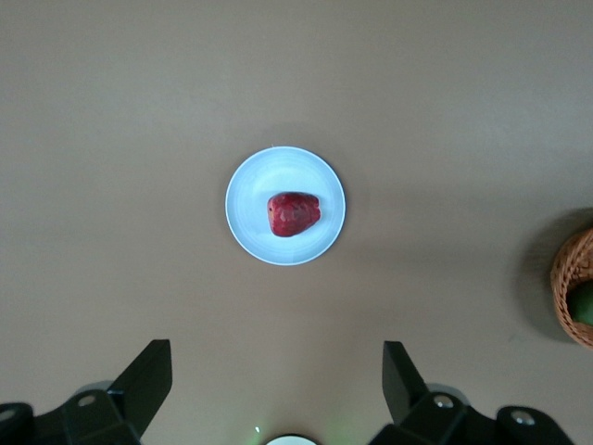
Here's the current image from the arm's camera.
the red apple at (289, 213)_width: 8.3 cm
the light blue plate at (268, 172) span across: 19.9 cm
